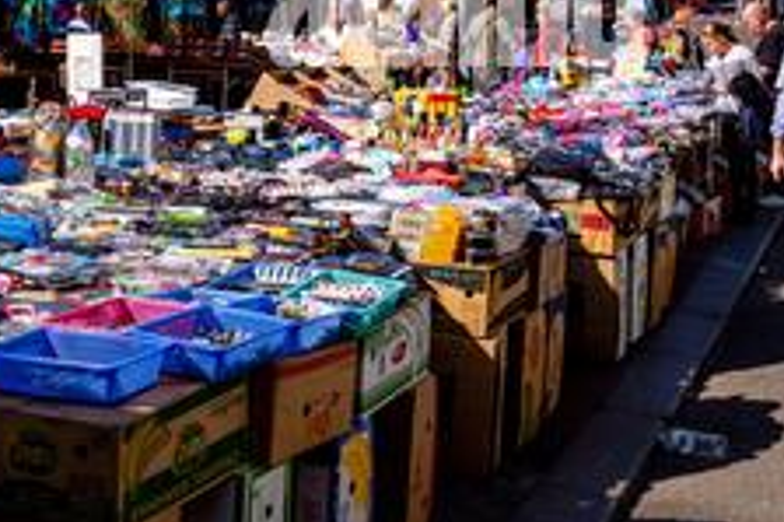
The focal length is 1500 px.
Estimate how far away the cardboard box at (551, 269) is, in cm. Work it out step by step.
Endpoints: (549, 229), (549, 303)
Real span ≈ 32.3 cm
Span in pixels = 303 − 229 = 74 px
Distance = focal length × real span / span in pixels = 1500 × 32.3 / 74 = 654.7 cm
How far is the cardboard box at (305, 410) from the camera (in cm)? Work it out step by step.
Endpoints: (353, 341), (260, 462)
Real span ≈ 42.5 cm
Span in pixels = √((353 − 260)² + (462 − 341)²) = 153 px
Distance = focal length × real span / span in pixels = 1500 × 42.5 / 153 = 416.7 cm
